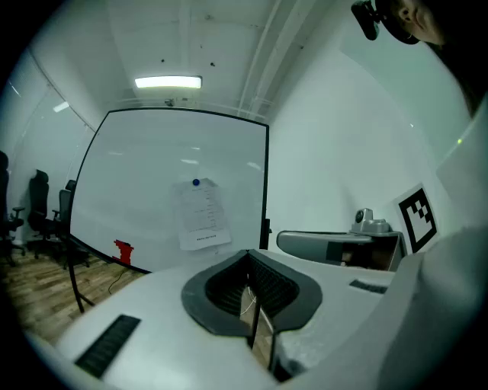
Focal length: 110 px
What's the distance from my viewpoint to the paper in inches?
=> 18.5 inches
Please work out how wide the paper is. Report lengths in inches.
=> 8.3 inches
